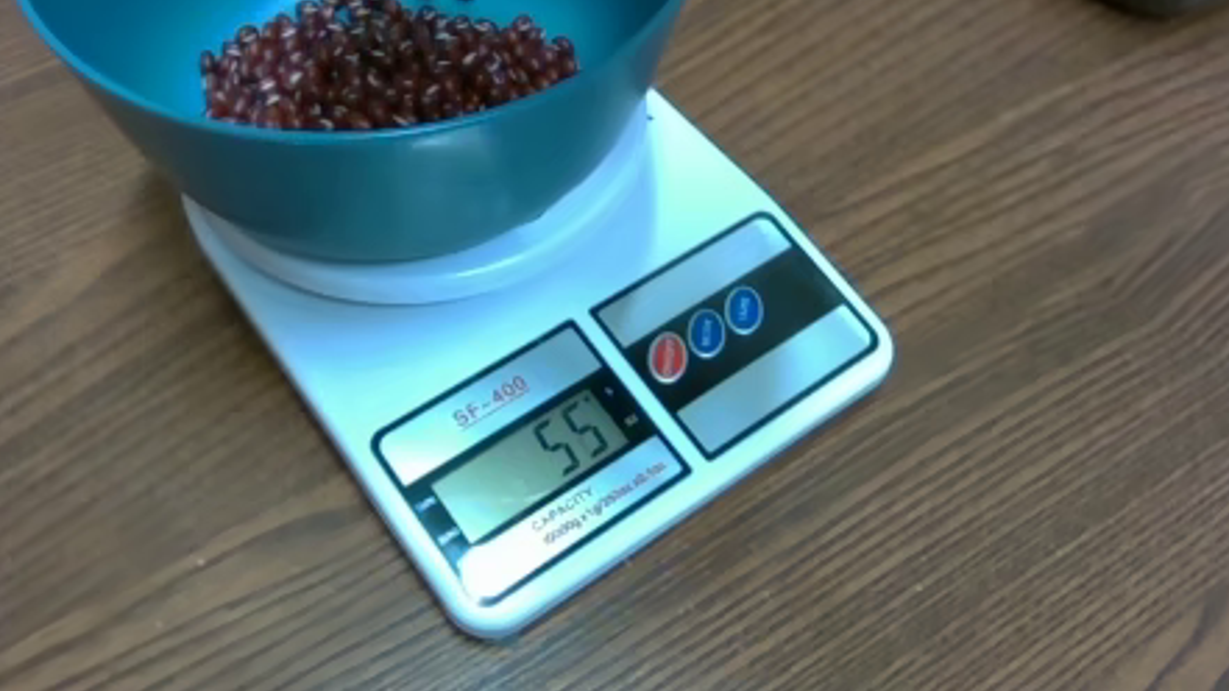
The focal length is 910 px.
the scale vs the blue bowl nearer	blue bowl
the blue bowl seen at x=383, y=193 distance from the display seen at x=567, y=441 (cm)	8
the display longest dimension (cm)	5
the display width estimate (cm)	2
